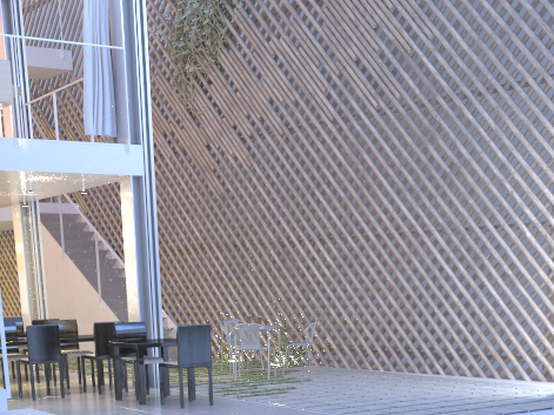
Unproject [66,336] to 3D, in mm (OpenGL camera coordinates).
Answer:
(-1305, -755, -6142)

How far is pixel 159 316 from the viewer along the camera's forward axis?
6.13 metres

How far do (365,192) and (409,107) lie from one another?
23.0 inches

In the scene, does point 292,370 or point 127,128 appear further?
point 292,370

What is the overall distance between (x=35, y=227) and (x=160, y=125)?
175cm

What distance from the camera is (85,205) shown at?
393 inches

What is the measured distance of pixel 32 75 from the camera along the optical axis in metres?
10.4

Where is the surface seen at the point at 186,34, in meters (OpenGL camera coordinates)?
(-0.72, 1.25, -8.63)

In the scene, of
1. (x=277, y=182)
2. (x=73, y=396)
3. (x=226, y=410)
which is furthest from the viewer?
(x=277, y=182)

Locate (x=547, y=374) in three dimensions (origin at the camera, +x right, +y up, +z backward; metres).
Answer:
(1.66, -0.97, -6.03)

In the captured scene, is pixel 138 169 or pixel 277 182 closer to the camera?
pixel 138 169

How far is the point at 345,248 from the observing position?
7287 millimetres

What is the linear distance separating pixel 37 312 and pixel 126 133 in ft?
6.98

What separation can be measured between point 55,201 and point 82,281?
1.67 meters

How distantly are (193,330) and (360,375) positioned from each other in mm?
1855

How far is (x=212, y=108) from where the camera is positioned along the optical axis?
27.8 ft

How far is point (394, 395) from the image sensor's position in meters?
5.33

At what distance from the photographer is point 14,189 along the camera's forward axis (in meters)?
6.77

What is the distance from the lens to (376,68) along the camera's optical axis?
7.14m

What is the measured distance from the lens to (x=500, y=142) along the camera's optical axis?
25.6ft

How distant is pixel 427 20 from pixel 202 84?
241cm

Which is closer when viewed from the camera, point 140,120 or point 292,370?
point 140,120

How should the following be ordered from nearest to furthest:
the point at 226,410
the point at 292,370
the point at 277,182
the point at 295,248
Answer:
the point at 226,410 → the point at 292,370 → the point at 277,182 → the point at 295,248
